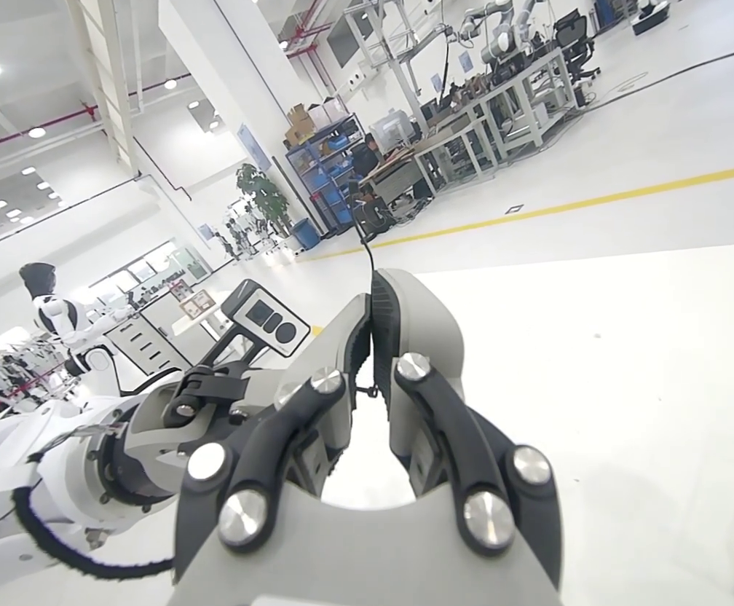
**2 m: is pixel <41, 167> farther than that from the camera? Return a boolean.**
true

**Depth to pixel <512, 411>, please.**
about 0.37 m

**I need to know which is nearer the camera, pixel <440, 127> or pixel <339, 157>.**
pixel <440, 127>

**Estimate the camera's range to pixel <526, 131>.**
about 3.49 m

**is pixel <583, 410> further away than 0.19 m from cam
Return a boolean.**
true

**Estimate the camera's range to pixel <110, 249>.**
about 6.20 m

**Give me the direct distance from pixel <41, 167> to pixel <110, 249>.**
about 1.81 m

